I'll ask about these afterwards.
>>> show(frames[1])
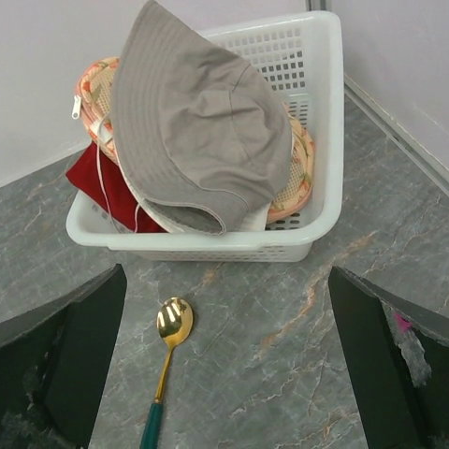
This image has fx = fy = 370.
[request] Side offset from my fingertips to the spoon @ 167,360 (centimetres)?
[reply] It comes to 6.0 cm to the left.
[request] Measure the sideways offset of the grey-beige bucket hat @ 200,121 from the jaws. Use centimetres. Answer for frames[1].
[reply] 2.9 cm to the left.
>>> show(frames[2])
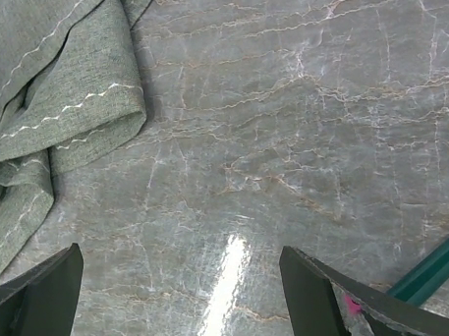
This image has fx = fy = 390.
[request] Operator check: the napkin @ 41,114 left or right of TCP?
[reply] It's left for the napkin @ 41,114.
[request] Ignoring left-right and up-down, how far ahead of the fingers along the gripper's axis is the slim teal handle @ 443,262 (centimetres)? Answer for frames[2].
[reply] About 2.3 cm.
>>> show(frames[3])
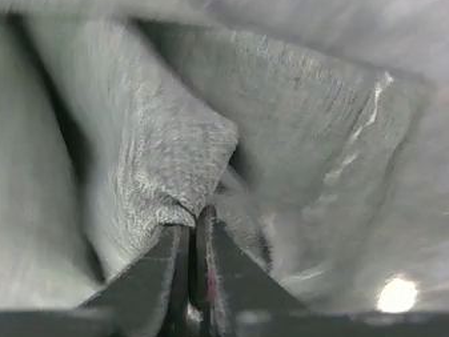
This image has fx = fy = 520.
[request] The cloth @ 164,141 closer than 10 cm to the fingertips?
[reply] Yes
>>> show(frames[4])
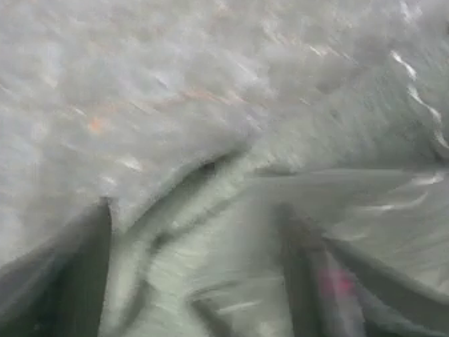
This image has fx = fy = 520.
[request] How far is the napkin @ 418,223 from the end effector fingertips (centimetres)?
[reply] Close to 13.7 cm.
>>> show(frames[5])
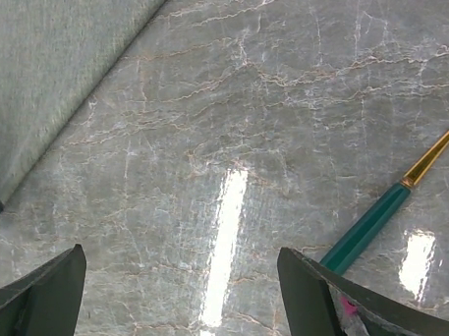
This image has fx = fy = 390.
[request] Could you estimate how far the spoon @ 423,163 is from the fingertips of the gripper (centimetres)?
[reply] About 17.4 cm from the spoon @ 423,163.
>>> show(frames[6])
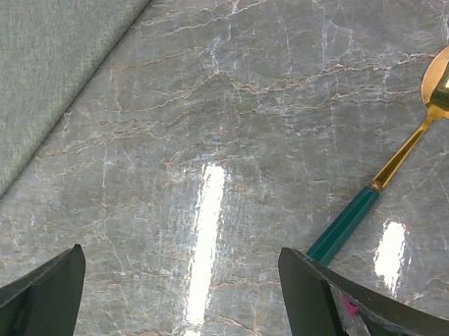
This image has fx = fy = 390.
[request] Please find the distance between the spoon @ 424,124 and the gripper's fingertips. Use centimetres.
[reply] The gap is 18.5 cm.
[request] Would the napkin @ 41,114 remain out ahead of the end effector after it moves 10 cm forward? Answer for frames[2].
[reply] Yes
